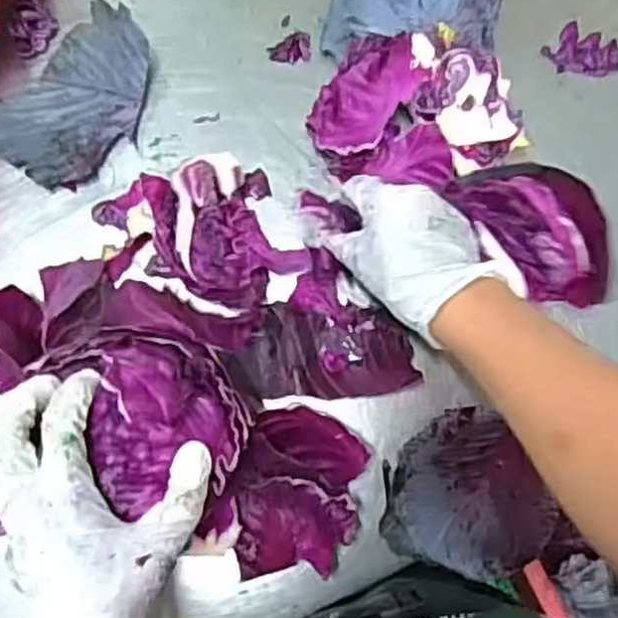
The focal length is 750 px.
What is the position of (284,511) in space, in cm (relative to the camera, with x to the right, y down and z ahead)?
(-1.7, 13.9, 51.4)

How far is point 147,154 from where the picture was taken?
0.570 metres

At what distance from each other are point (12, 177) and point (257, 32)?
0.215 m

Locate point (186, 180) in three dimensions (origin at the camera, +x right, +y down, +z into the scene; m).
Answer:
(-0.086, -0.089, 0.527)

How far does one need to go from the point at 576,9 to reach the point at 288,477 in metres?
0.420

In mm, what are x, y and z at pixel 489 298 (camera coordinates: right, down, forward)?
(106, -6, 440)

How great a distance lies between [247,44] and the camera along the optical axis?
584 millimetres

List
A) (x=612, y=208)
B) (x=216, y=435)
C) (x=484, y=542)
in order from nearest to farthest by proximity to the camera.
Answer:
(x=216, y=435)
(x=484, y=542)
(x=612, y=208)

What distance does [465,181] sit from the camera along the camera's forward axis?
1.786ft

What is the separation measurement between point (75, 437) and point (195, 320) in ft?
0.413

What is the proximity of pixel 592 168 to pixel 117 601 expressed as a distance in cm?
44.1

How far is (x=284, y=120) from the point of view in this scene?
576 mm

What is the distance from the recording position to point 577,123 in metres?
0.572

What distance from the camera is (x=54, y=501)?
1.269ft

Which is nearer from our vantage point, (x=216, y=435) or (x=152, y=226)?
(x=216, y=435)

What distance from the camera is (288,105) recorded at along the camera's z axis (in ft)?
1.895

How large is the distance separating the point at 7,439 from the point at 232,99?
0.308 meters

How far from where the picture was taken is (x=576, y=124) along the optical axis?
22.49 inches

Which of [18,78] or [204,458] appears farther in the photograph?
[18,78]

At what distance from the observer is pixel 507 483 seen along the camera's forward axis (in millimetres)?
528

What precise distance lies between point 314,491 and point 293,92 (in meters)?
0.298

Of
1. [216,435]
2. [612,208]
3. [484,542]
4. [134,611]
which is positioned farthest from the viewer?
[612,208]
